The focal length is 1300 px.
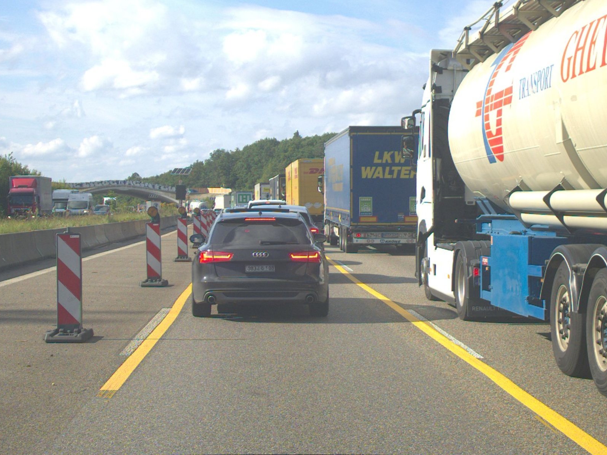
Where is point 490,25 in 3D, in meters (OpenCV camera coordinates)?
(2.35, -2.52, 16.36)

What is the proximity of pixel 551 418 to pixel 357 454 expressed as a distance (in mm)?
1931

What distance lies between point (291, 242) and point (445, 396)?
7.09 m

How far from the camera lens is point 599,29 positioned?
35.2ft

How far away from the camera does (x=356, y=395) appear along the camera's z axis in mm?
10536

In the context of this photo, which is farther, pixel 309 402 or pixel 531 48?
pixel 531 48

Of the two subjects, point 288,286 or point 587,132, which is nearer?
point 587,132

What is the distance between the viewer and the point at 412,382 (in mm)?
11373

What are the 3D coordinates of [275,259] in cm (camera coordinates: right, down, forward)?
(-36, 40, 1670)

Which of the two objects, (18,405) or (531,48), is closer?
(18,405)

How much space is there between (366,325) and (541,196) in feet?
12.2

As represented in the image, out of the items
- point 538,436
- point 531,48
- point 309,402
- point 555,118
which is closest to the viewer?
point 538,436

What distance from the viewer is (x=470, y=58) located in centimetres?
1776

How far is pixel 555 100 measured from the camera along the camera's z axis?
11994 millimetres

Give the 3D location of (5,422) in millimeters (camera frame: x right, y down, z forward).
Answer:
(-2090, 1366, 9097)

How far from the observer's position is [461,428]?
9056 millimetres

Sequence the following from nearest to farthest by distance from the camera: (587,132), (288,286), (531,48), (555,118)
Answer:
(587,132) < (555,118) < (531,48) < (288,286)

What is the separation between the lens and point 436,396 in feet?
34.6

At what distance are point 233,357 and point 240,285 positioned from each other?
12.6 ft

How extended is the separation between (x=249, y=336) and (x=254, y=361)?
7.74 ft

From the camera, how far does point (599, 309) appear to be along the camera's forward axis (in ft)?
35.1

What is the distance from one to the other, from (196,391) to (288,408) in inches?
46.9

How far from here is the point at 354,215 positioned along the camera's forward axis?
4253cm
